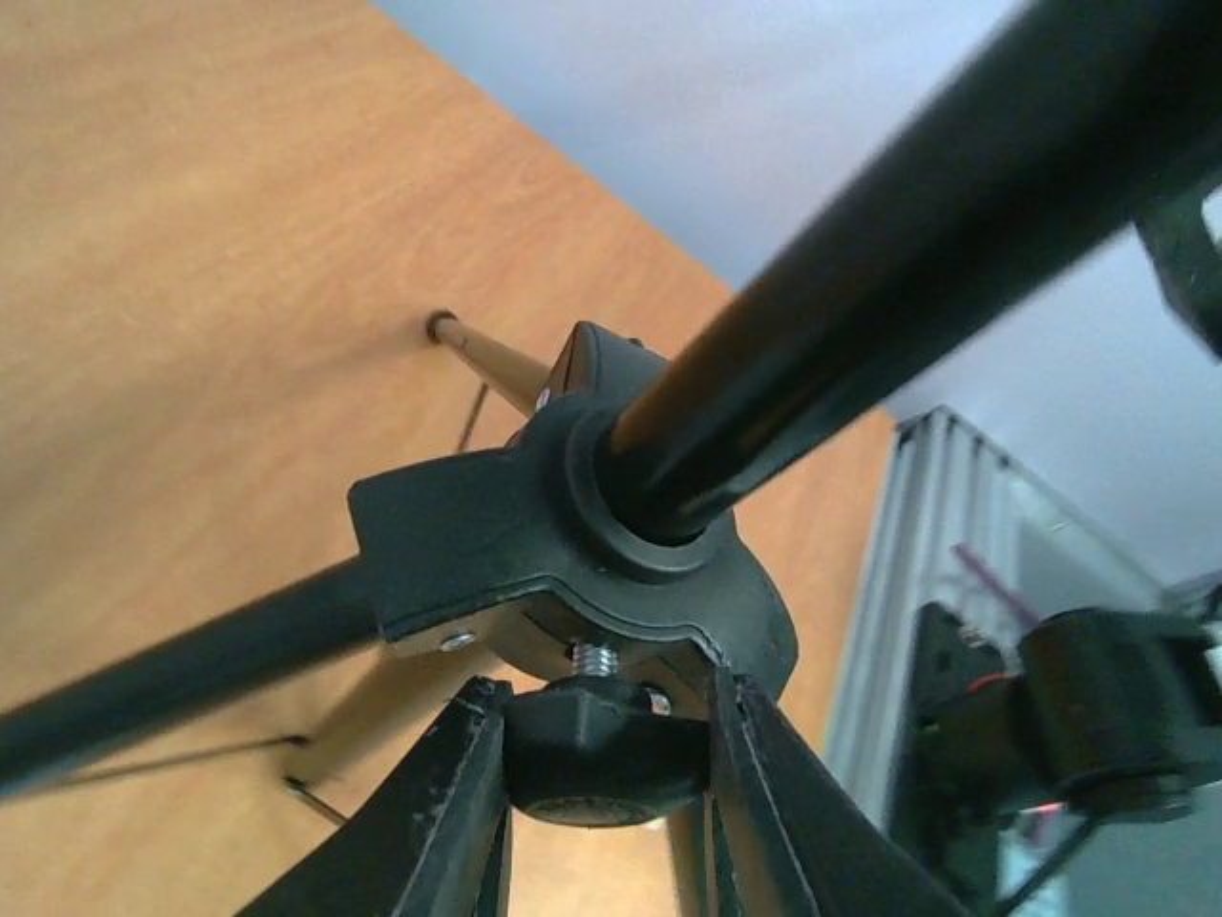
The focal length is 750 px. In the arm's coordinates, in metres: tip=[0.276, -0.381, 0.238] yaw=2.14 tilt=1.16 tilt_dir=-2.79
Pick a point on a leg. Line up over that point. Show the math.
Leg: at (401, 692)
Spot straight below the gripper: (609, 717)
Error right in the picture ≈ -0.006 m
Error up in the picture ≈ 0.037 m
Picture right, in the arm's axes = (cos(yaw), sin(yaw)) = (cos(2.14), sin(2.14)) = (-0.539, 0.842)
Picture up, in the arm's axes = (-sin(yaw), cos(yaw)) = (-0.842, -0.539)
Move = error right × picture right + error up × picture up = -0.006 × (-0.539, 0.842) + 0.037 × (-0.842, -0.539) = (-0.028, -0.025) m
New position = tip + move = (0.276, -0.381) + (-0.028, -0.025) = (0.248, -0.406) m
Distance to move = √((-0.028)² + (-0.025)²) = 0.038 m
Lined up before moving (within 0.02 m)? 0.038 ≥ 0.02, so no
